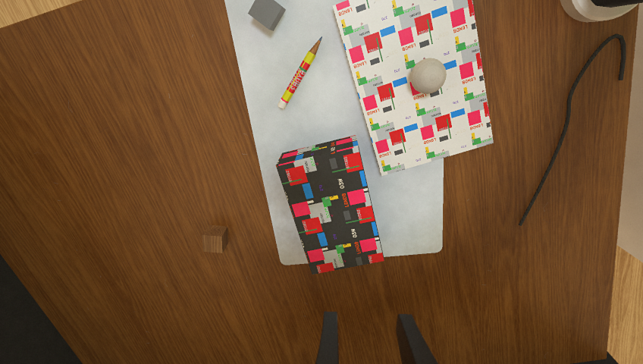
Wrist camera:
So how far away from us is the cube @ (x=215, y=239) in this picture, in millimetres?
The depth is 475 millimetres.

Give the depth of the ball @ (x=428, y=76) relative to the camera. I need it in millimetres.
Its depth is about 354 millimetres.

Estimate how far from the lens the book @ (x=389, y=65) is. I need it in millimetres.
It's roughly 389 millimetres from the lens.

Which is nearer to the camera, would you say: the box @ (x=330, y=205) or the block @ (x=267, y=13)?
The block, it seems.

